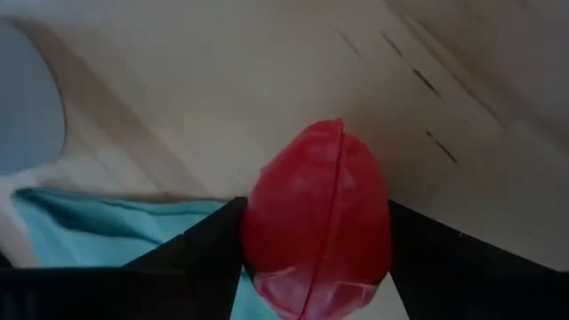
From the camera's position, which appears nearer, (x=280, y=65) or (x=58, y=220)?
(x=280, y=65)

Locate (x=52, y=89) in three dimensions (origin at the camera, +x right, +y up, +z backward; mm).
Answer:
(-135, 43, -165)

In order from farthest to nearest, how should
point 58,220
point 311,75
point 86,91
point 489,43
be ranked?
point 58,220
point 86,91
point 311,75
point 489,43

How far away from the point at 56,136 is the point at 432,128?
0.209 metres

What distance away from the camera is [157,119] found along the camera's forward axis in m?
0.138

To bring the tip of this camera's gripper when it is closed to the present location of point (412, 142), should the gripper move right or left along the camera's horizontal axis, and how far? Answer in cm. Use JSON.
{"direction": "right", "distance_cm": 3.1}

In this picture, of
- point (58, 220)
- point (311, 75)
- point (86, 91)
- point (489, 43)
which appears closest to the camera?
point (489, 43)

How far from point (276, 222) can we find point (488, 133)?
6.8 centimetres

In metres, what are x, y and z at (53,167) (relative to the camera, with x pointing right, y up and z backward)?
(-0.157, -0.003, -0.192)

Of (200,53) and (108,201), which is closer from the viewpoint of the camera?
(200,53)

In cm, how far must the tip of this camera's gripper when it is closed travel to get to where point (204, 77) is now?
7.1

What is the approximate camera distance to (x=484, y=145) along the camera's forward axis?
0.282ft

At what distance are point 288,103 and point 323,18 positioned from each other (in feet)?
0.102

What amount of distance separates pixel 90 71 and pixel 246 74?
3.72 inches

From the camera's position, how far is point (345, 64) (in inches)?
3.75

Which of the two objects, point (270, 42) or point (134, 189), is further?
point (134, 189)

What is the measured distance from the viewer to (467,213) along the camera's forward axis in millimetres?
94

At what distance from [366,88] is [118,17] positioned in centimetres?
11.5

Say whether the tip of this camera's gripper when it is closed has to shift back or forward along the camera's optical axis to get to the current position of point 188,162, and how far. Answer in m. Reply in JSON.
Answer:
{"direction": "forward", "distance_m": 0.029}

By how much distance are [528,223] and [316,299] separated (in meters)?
0.070

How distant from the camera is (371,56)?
9.1 centimetres

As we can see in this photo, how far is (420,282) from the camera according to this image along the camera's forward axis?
7.7 cm

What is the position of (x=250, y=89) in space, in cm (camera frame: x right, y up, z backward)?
(-1.4, 2.9, -11.3)

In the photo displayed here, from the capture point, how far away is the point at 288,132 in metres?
0.112

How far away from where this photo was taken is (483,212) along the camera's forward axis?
0.092m

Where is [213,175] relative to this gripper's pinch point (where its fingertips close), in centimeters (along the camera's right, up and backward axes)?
(-4.4, 1.3, -2.5)

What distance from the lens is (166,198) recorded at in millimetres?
153
